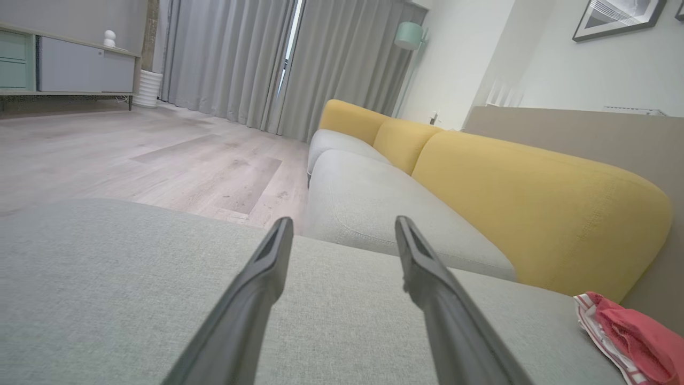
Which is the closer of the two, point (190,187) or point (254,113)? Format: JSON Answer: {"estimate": "point (190,187)"}
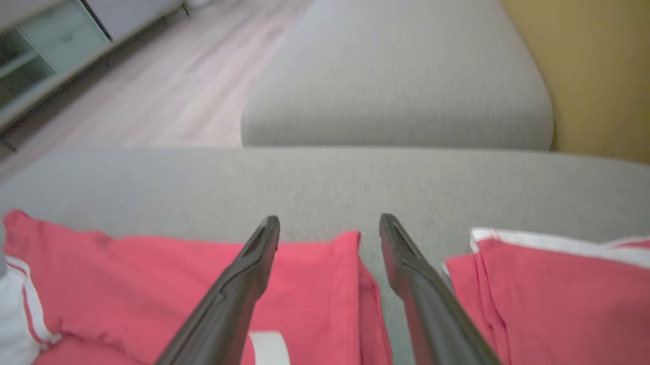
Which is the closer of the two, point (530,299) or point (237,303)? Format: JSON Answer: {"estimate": "point (237,303)"}
